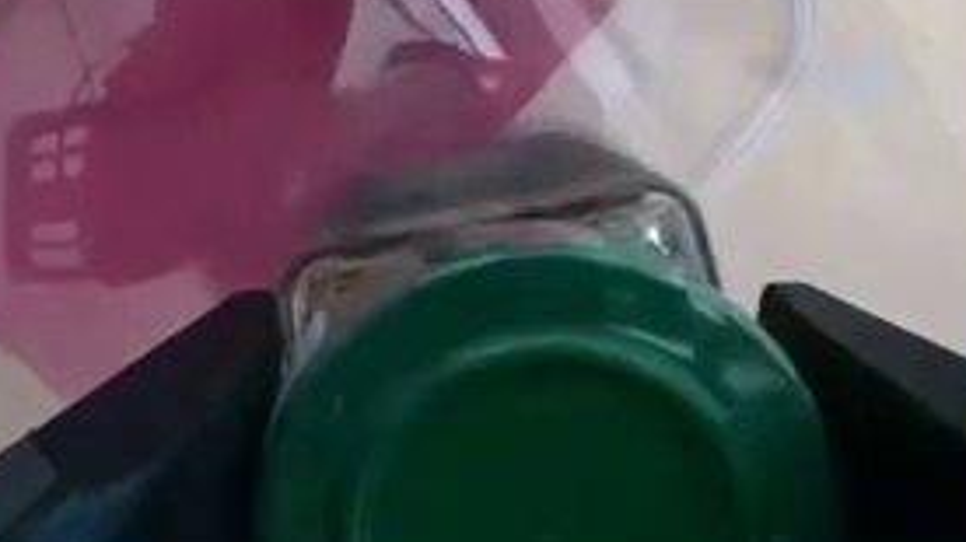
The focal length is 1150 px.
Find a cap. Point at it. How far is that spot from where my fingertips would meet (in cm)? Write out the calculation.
Where the fingertips would meet: at (514, 353), depth ≈ 10.9 cm
Cap: at (330, 526), depth ≈ 8.1 cm
Ahead = object depth - fingertip depth = 8.1 - 10.9 = -2.8 cm
Right of the fingertips ≈ -1.6 cm
Down from the fingertips ≈ 0.8 cm
Straight-line distance = √(ahead² + right² + down²) = √((-2.8)² + (-1.6)² + 0.8²) = 3.3 cm
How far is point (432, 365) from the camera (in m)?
0.081
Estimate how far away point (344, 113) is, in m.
0.191
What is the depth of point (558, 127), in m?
0.196
